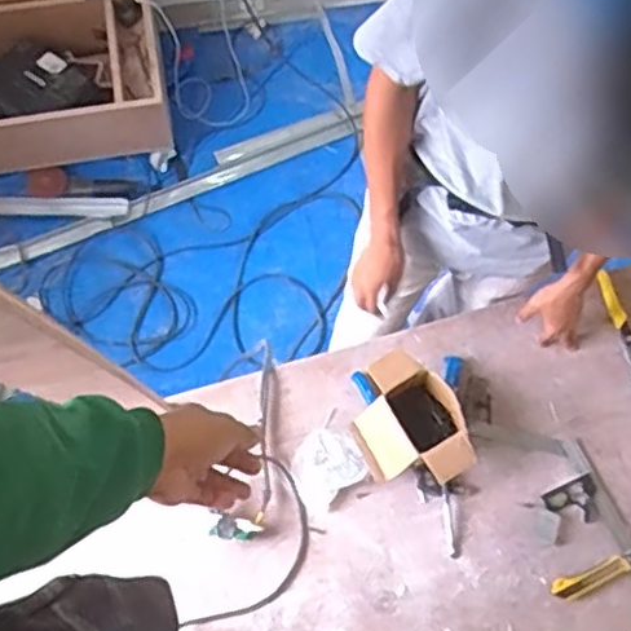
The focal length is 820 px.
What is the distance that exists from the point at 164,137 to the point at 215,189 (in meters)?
0.20

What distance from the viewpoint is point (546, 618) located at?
1317mm

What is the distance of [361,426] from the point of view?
1378 millimetres

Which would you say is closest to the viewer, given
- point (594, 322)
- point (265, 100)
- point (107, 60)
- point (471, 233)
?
point (471, 233)

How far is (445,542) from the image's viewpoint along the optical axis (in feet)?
4.45

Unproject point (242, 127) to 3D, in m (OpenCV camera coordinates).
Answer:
(-0.212, -0.546, 2.387)

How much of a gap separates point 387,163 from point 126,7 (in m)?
1.21

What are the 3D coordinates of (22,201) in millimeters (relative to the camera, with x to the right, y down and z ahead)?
(-771, -301, 2167)

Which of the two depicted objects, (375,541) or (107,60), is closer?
(375,541)

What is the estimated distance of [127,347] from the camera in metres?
2.14

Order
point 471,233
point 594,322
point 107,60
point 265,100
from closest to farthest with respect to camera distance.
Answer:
point 471,233, point 594,322, point 107,60, point 265,100

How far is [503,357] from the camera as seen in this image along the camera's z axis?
145.4 cm

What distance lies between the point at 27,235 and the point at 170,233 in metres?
0.37

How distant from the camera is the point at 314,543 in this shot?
135.8cm

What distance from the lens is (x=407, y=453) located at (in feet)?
4.41

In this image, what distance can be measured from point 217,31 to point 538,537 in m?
1.60

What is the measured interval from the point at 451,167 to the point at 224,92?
1.30 metres

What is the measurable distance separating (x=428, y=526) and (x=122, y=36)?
1466 millimetres

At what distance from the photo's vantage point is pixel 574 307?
1.34 meters

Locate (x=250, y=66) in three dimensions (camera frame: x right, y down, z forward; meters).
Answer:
(-0.186, -0.709, 2.342)

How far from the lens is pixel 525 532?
53.57 inches

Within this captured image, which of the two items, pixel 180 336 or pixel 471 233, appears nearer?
pixel 471 233

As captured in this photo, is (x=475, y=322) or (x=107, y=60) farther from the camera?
(x=107, y=60)
